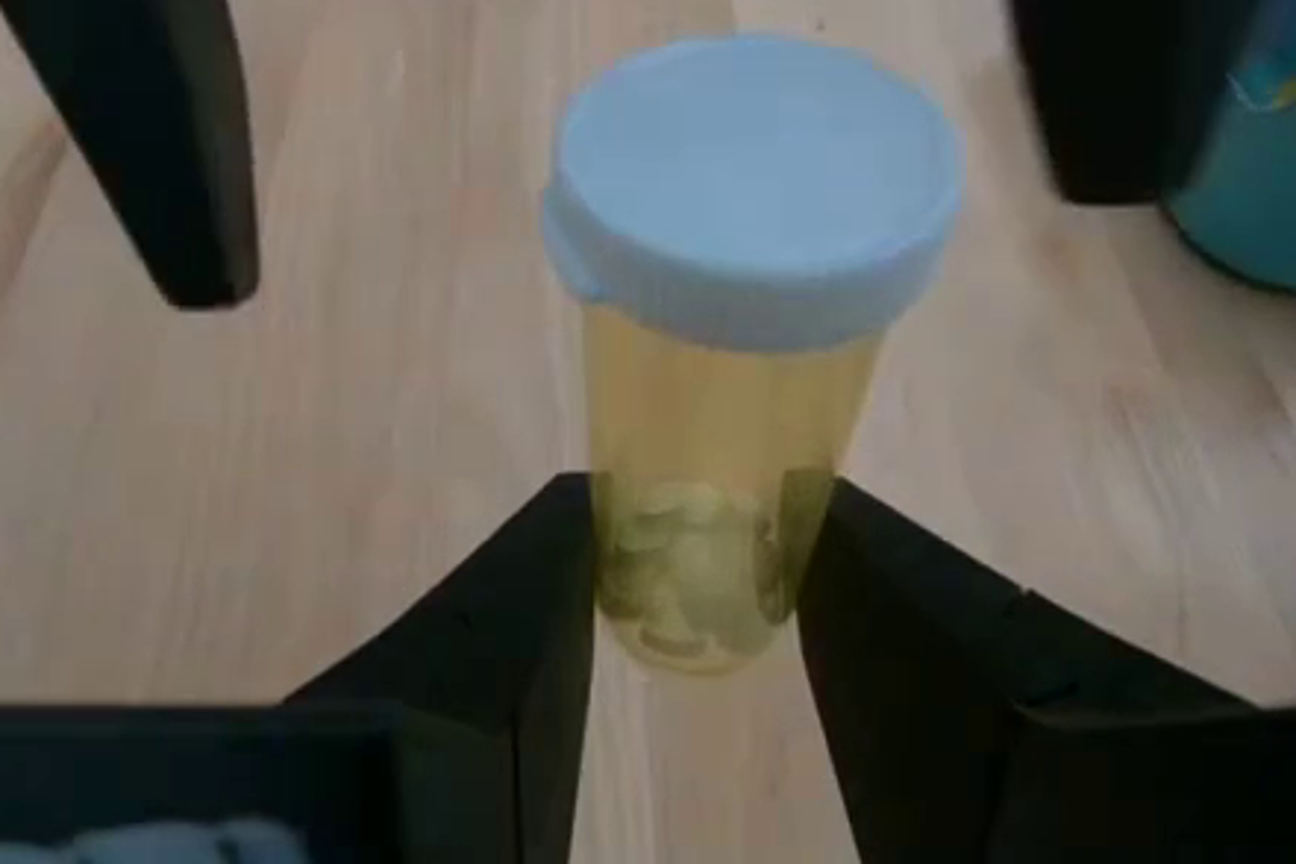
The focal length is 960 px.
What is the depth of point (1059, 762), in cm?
5.3
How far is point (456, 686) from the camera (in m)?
0.060
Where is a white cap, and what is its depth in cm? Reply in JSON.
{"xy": [756, 168], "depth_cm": 5.9}
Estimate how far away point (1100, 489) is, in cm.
26.8
